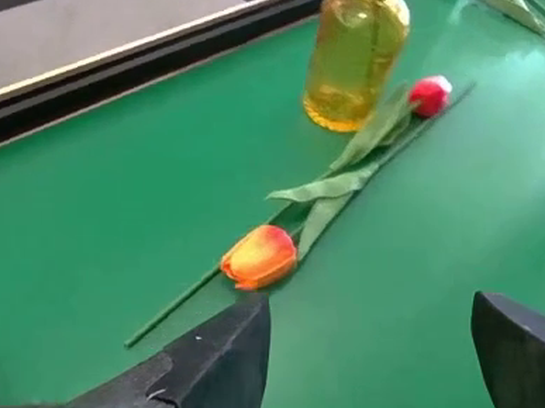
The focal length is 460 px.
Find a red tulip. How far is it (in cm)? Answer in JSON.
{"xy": [430, 93], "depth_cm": 39.6}
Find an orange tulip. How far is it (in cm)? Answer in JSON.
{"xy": [258, 253], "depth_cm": 27.9}
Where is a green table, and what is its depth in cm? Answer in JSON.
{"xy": [86, 218], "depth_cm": 29.2}
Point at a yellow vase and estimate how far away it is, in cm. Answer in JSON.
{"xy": [358, 55], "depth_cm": 32.2}
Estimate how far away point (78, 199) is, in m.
0.297
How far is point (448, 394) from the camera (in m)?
0.289
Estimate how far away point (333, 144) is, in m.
0.373
